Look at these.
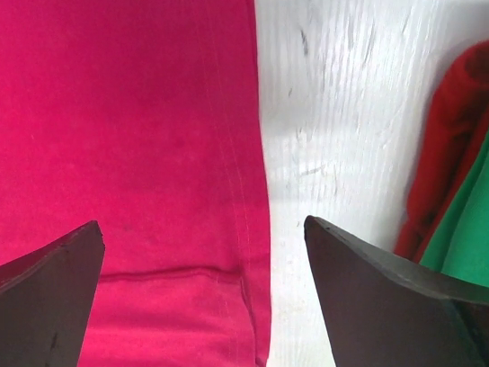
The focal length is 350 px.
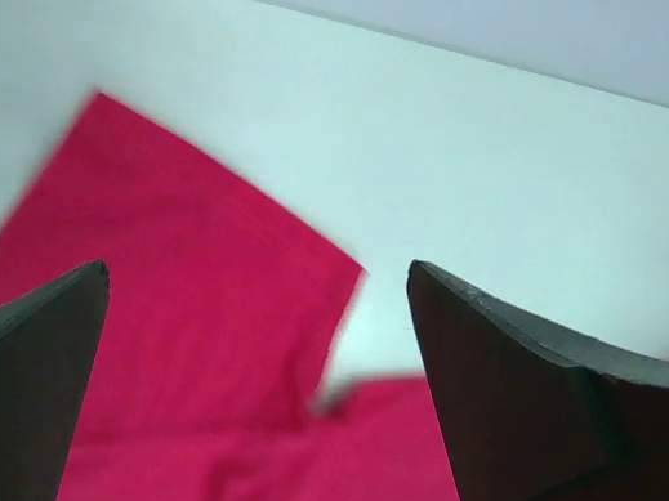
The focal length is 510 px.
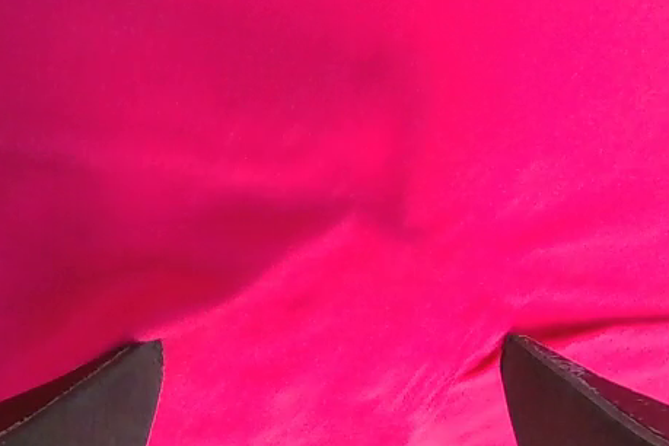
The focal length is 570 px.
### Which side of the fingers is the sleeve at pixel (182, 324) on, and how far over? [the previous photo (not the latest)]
0.041 m left.

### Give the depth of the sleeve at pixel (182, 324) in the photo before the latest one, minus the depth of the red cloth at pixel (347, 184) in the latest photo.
0.123 m.

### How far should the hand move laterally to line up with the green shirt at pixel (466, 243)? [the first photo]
0.112 m right.

